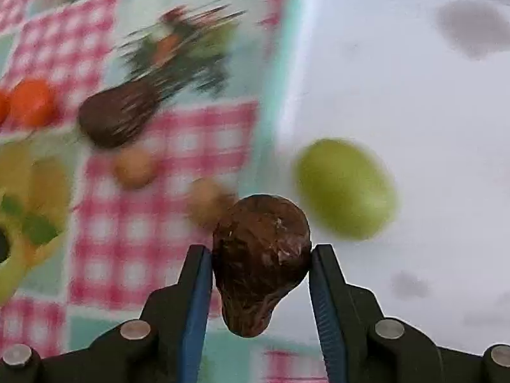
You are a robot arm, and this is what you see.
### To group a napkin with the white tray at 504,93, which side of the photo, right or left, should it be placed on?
Right.

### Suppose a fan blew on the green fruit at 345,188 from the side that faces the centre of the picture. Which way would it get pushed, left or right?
Right.

